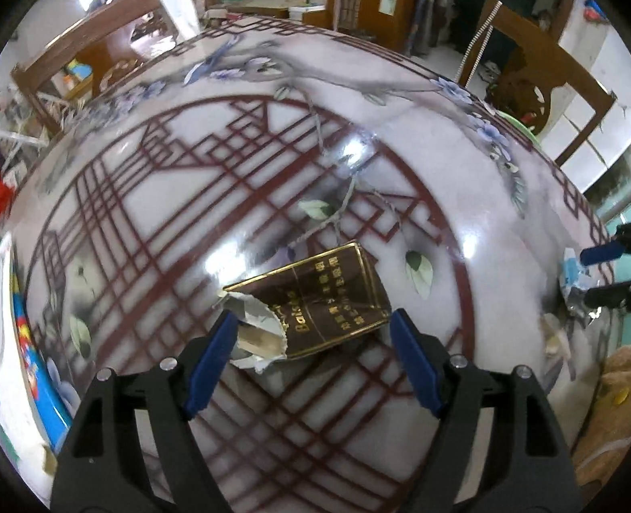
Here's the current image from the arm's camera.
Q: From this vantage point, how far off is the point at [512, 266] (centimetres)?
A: 15.4 centimetres
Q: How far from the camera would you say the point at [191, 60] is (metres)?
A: 0.264 metres
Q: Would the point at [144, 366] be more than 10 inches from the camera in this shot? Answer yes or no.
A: No
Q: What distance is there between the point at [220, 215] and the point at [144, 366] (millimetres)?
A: 117 millimetres
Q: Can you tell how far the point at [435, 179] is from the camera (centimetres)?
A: 18.0 centimetres
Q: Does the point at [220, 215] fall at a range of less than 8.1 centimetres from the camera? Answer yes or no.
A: No
